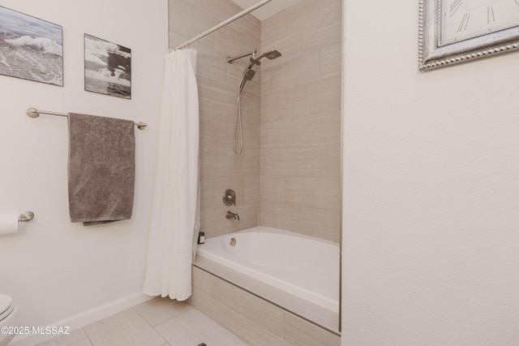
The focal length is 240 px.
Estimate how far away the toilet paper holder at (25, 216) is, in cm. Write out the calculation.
Edges: (18, 216), (34, 216)
Physical span ≈ 8.3 cm
Span in the image = 34 - 18 = 16 px
Distance from the camera = focal length · physical span / span in the image = 240 · 8.3 / 16 = 124.5 cm
